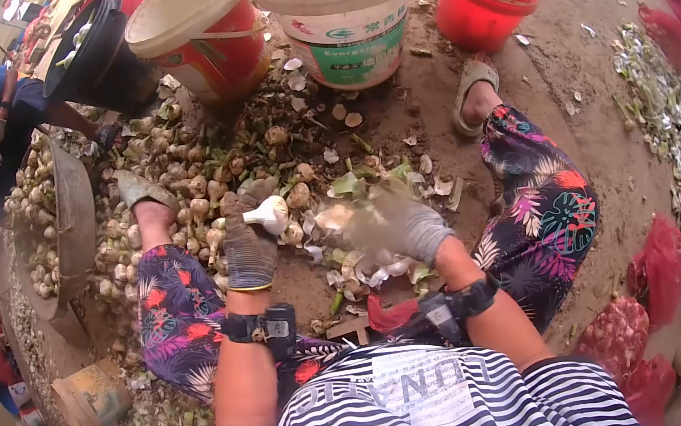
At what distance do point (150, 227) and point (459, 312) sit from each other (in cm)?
67.5

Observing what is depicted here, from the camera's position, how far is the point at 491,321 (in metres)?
0.286

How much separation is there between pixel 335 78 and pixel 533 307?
59.8 centimetres

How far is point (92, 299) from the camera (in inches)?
33.01

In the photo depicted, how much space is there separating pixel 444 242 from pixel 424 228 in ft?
0.104

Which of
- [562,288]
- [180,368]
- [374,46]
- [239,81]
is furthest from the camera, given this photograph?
[239,81]

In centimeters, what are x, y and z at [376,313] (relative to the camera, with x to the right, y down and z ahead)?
(8.1, 22.6, 60.2)

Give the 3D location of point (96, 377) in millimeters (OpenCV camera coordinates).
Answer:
(-1036, 643, 669)

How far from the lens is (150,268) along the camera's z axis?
491mm

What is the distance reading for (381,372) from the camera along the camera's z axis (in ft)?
0.893

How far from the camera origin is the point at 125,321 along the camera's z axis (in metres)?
0.735

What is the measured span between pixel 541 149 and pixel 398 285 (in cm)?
45.1

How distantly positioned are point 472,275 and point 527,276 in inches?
3.25

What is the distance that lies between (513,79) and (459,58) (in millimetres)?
168

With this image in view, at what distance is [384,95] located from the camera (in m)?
0.672

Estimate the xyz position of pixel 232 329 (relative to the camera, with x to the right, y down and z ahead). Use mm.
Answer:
(-136, 142, 310)

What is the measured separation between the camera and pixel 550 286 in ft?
0.893

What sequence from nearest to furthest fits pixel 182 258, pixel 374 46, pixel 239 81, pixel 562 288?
1. pixel 562 288
2. pixel 374 46
3. pixel 182 258
4. pixel 239 81

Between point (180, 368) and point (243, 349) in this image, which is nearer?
point (243, 349)

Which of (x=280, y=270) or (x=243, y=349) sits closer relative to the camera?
(x=243, y=349)

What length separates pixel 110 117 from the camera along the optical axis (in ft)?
2.692

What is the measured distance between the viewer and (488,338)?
0.284m

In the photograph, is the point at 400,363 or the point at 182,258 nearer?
the point at 400,363
